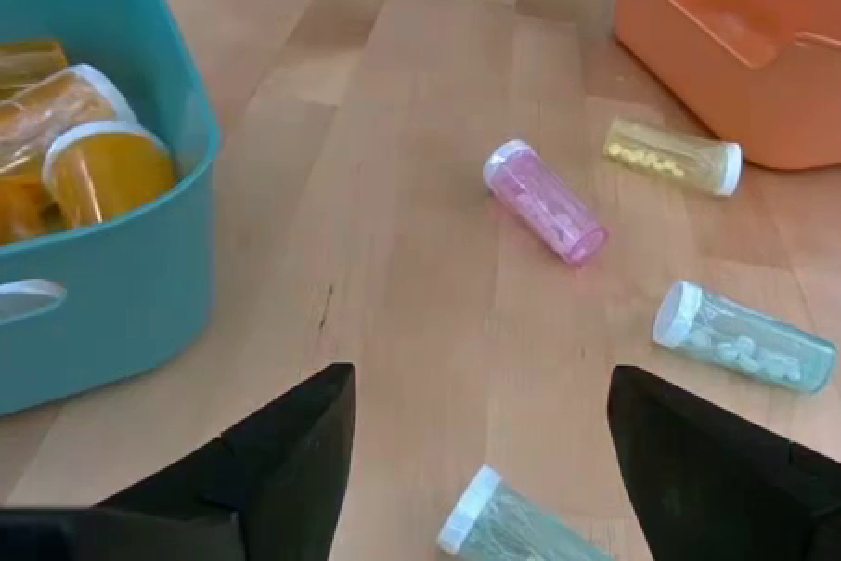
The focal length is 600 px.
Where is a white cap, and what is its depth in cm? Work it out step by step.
Location: (470, 506)
Edge pixels: (443, 550), (492, 471)
Size in the image = sqrt((492 - 443)**2 + (550 - 471)**2) = 93 px
Real size ~ 2.7 cm
Distance = focal length * real size / size in the image = 600 * 2.7 / 93 = 17.4 cm
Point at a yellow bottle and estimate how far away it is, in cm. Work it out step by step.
Location: (108, 164)
Edge pixels: (52, 194), (158, 141)
Size in the image = sqrt((158 - 52)**2 + (194 - 141)**2) = 119 px
Real size ~ 4.3 cm
Distance = focal length * real size / size in the image = 600 * 4.3 / 119 = 21.7 cm
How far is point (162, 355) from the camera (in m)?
0.209
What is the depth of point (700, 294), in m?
0.240
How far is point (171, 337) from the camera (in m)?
0.205
